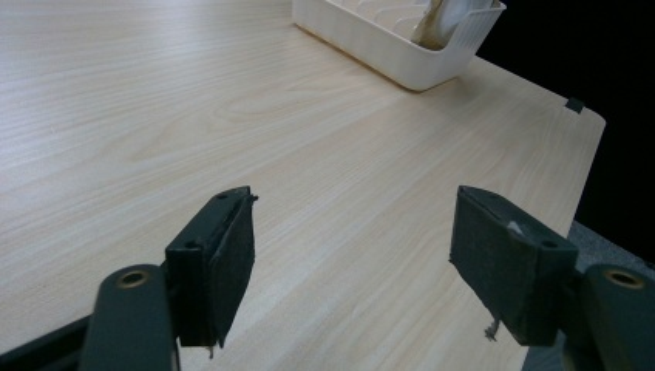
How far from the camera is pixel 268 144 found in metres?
0.256

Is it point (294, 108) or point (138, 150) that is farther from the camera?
point (294, 108)

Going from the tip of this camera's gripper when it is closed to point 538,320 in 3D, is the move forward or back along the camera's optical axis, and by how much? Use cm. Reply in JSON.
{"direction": "back", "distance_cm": 4.2}

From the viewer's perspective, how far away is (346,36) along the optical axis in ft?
1.276

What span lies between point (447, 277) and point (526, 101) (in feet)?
1.095

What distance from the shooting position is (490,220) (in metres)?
0.083

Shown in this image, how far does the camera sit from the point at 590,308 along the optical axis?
0.061 m

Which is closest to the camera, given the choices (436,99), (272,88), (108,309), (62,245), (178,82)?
(108,309)

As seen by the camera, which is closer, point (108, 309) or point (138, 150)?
point (108, 309)

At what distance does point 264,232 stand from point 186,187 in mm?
58

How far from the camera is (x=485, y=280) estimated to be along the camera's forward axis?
0.281ft

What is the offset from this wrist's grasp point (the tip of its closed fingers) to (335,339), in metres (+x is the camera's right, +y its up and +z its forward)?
(-0.006, -0.066, 0.047)

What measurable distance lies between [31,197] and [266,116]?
162 mm

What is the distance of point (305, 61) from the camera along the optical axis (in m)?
0.377

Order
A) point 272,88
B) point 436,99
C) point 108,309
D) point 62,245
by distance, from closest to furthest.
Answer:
point 108,309 < point 62,245 < point 272,88 < point 436,99

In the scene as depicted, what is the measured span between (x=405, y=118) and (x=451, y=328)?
21.0 cm

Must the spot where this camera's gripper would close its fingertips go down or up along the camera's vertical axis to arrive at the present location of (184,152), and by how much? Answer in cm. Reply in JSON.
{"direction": "up", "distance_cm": 3.0}

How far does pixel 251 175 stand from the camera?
0.227m

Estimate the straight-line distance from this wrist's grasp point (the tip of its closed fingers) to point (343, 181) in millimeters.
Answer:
131

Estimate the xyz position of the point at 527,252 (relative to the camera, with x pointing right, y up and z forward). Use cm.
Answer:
(4.2, -1.4, 7.0)

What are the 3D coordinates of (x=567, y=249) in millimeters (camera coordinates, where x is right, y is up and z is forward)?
(48, -13, 67)

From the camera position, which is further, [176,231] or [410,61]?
[410,61]

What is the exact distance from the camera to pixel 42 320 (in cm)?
13.9

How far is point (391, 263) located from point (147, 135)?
187mm

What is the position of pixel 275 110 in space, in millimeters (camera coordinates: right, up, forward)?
(-45, 66, 292)

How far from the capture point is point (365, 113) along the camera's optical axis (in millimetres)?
321

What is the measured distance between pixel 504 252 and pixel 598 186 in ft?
3.149
